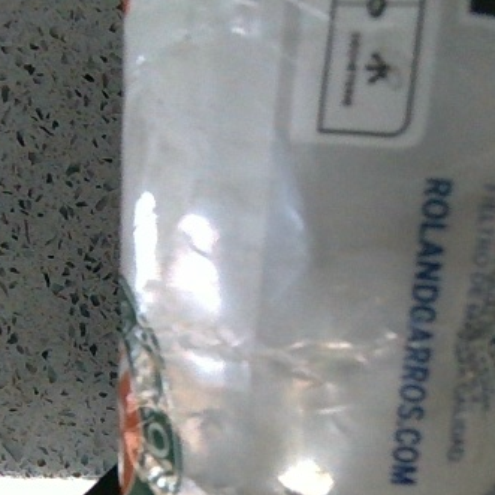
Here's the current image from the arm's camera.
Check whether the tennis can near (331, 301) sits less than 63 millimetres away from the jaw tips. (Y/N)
Y
